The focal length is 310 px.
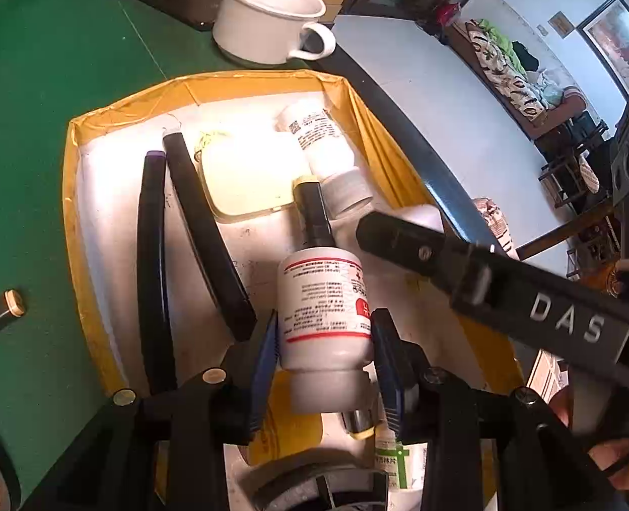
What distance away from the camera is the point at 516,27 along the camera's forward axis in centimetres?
252.1

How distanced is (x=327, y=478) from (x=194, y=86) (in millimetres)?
215

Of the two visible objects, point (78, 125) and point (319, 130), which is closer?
point (78, 125)

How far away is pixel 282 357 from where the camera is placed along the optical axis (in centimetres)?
10.4

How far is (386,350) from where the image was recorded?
9.1 centimetres

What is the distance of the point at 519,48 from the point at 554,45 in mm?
552

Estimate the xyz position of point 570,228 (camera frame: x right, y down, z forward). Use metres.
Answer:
(0.566, -0.051, 0.513)

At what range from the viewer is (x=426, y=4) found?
2.443 meters

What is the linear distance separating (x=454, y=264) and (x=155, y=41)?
0.283 meters

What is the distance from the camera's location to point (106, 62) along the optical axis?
17.0cm

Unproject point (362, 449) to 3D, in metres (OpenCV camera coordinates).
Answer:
(0.027, 0.112, 0.152)

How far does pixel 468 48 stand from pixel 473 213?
3.683 meters

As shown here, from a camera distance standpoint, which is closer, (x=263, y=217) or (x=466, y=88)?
(x=263, y=217)

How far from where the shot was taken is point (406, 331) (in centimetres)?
18.6

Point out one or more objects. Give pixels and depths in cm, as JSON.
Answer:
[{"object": "white bottle", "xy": [323, 308], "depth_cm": 10.2}]

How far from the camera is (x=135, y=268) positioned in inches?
5.39

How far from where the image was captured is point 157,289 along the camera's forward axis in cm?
13.1

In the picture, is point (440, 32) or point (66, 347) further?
point (440, 32)
